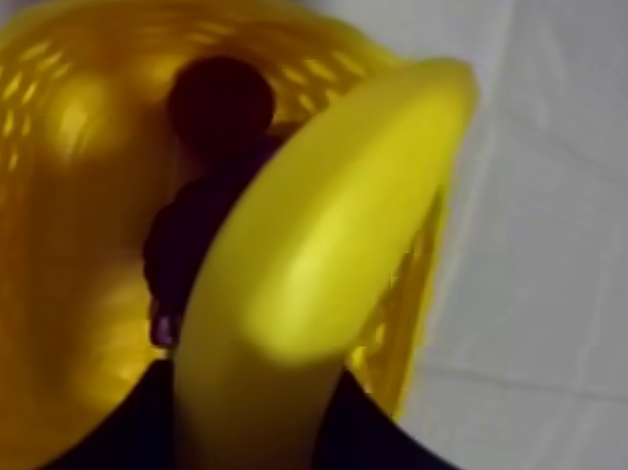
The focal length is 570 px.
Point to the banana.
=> (344, 221)
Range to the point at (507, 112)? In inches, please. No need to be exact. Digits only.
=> 13
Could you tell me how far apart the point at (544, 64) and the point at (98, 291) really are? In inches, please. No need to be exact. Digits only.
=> 12
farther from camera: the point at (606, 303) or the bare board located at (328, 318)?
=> no bare board in view
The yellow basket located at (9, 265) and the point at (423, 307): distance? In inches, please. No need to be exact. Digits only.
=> 7
